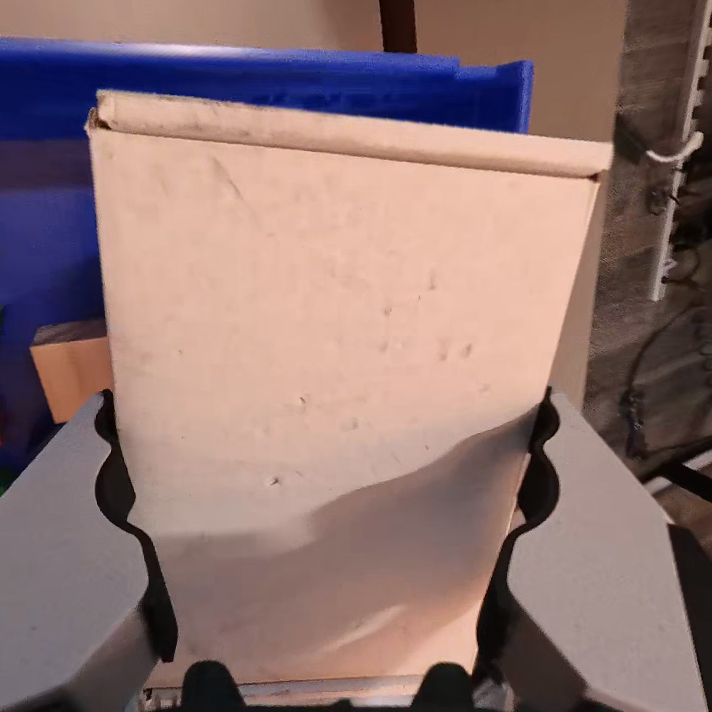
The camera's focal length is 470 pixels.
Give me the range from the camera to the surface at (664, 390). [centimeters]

Approximately 180.1cm.

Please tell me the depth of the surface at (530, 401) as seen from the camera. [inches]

Approximately 4.7in.

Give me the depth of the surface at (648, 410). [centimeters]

Approximately 180.1cm.

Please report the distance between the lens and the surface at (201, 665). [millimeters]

Approximately 54mm.

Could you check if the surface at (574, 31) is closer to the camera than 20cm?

No.

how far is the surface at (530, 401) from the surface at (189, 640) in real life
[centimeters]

Approximately 11.7cm.

